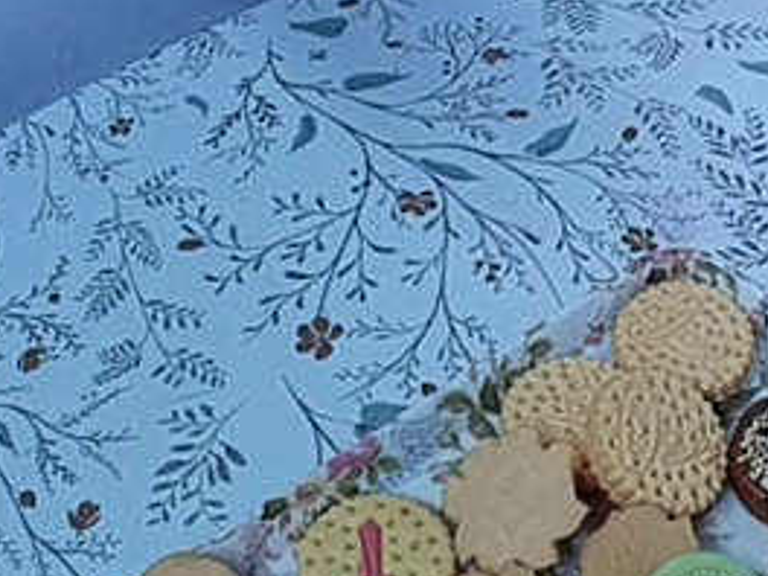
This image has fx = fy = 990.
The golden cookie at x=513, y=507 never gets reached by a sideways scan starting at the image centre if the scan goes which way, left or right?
left
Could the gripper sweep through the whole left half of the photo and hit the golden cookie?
no
